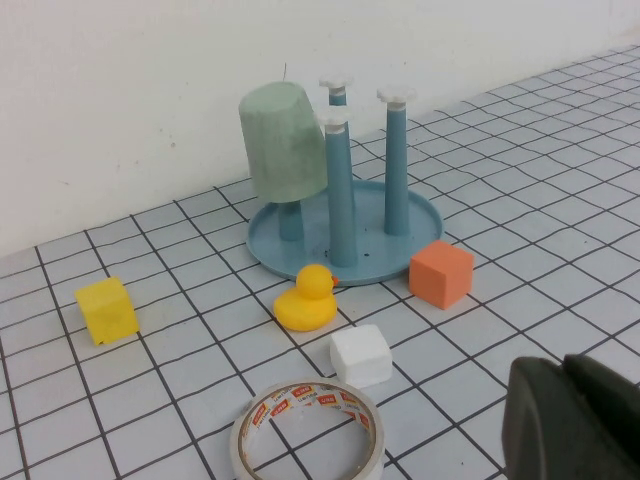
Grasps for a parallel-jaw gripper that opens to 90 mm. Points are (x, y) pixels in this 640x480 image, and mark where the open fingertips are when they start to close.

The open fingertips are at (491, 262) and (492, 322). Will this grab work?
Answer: No

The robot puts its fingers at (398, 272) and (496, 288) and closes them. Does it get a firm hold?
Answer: Yes

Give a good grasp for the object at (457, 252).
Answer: [[403, 278], [480, 295]]

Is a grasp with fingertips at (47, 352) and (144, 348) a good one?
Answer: No

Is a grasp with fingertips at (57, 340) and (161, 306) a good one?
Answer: Yes

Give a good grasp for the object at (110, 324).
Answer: [[73, 335], [144, 308]]

